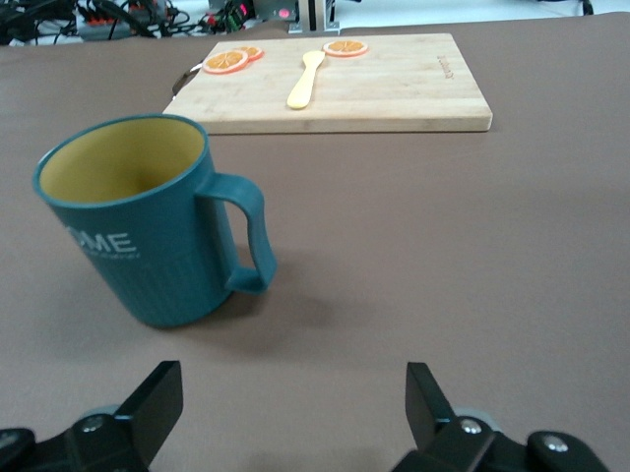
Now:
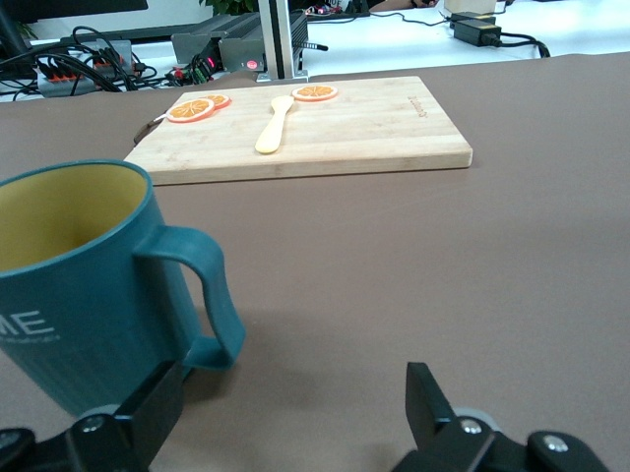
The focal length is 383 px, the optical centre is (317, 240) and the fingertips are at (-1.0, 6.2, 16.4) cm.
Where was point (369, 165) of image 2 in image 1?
[393, 125]
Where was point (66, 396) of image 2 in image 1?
[138, 303]
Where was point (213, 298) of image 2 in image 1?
[254, 234]
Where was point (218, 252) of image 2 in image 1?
[260, 197]
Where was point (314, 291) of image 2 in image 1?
[335, 235]
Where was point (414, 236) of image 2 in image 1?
[428, 194]
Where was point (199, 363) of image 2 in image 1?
[238, 287]
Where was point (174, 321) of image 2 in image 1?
[221, 251]
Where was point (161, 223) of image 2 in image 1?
[214, 171]
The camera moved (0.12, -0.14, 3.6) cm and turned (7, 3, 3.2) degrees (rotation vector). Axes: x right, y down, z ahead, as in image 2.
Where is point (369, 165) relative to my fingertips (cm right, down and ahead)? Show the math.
Match in image 1: (393, 125)
Lens distortion: small
Corrected for the turn = (393, 125) rotated by (-7, -3, -3.2) degrees = (365, 172)
Shift in y = 172 - 165 = 7 px, too small to triangulate
Depth ≈ 34.4 cm
Right of the camera = (x - centre x) × depth / focal length = (369 - 317) × 34.4 / 383 = 4.7 cm
Down from the camera = (y - centre y) × depth / focal length = (165 - 240) × 34.4 / 383 = -6.7 cm
From the fingertips = (right, down, depth) - fingertips = (4.7, -6.7, 34.4) - (-1.0, 6.2, 16.4) = (5.7, -12.9, 18.0) cm
Would closing now pinch that exact spot? no
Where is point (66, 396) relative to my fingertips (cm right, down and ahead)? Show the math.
Match in image 1: (138, 303)
Lens distortion: small
Corrected for the turn = (138, 303) rotated by (-7, -3, -3.2) degrees = (112, 366)
Shift in x = 112 - 66 = 46 px
Pixels from centre = 112 - 317 = -205 px
Depth = (focal length × move right - pixels from centre × move ahead) / shift = (383 × 0.12 - (-205) × 3.6) / 46 = (45.96 - (-738)) / 46 = 783.96 / 46 = 17.0 cm
Right of the camera ≈ -11.3 cm
Down from the camera ≈ 7.0 cm
From the fingertips = (right, down, depth) - fingertips = (-11.3, 7.0, 17.0) - (-1.0, 6.2, 16.4) = (-10.3, 0.8, 0.6) cm
Would closing now pinch that exact spot? no
